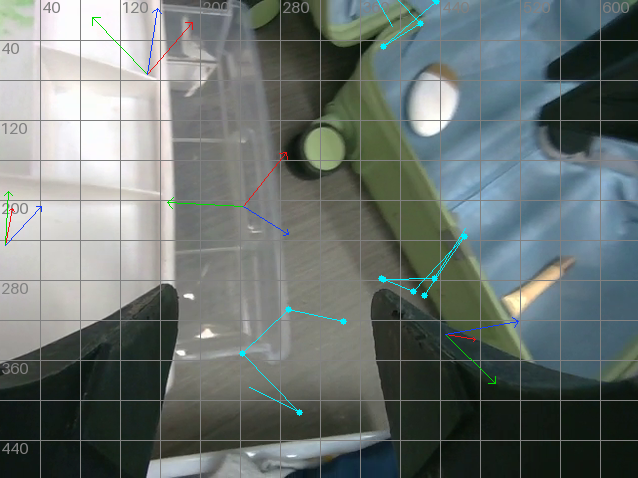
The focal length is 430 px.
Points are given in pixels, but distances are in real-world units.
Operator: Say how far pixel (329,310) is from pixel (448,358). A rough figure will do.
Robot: Approximately 399 mm.
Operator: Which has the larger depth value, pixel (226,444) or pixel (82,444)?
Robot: That's pixel (226,444).
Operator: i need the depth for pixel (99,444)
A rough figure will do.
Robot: Estimated at 80 mm.
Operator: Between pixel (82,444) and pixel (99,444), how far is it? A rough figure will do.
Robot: Somewhere around 8 mm.
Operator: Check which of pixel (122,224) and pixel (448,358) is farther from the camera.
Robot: Pixel (122,224) is deeper.
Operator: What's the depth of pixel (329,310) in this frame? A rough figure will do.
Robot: Estimated at 480 mm.
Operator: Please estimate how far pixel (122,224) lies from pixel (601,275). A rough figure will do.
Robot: approx 619 mm
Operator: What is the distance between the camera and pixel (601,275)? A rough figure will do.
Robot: Maybe 607 mm.
